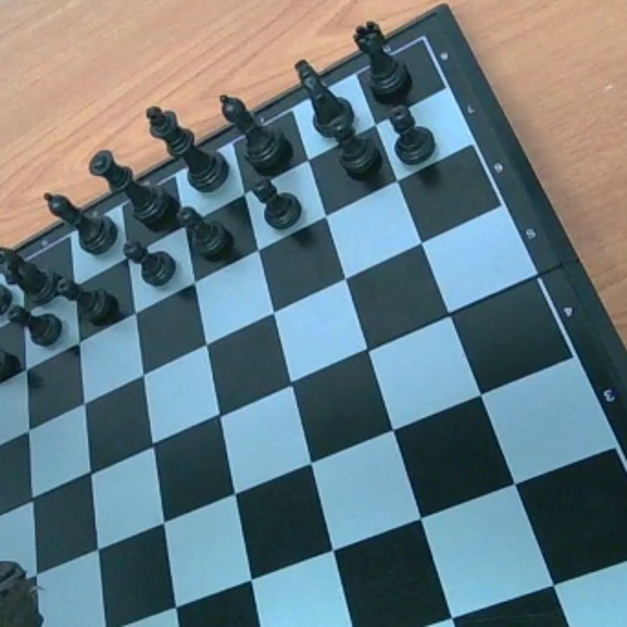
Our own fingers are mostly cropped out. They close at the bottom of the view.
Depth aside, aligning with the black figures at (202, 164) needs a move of 6.0 centimetres to the left and 0.5 centimetres up.
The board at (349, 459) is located 15.1 centimetres from the end effector's fingertips.
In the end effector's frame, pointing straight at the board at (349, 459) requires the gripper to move down.
